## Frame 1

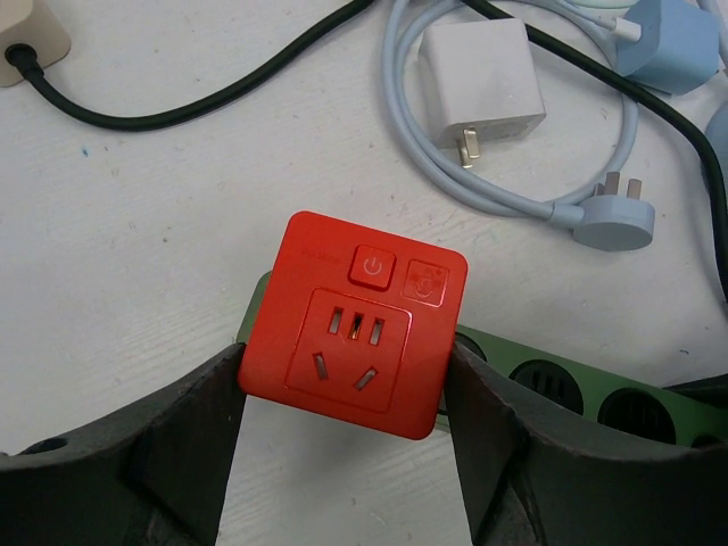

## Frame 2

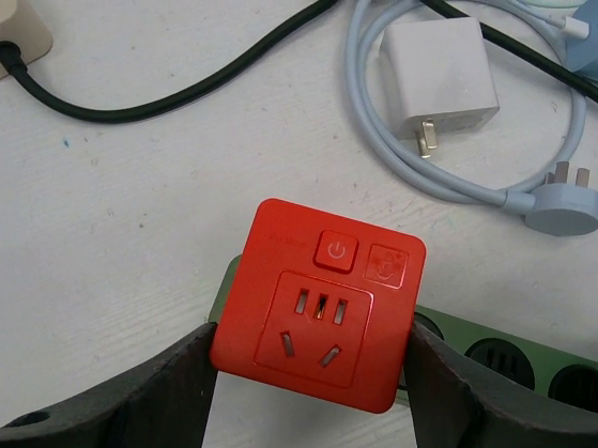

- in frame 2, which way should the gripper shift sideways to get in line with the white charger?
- right
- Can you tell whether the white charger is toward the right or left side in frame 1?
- right
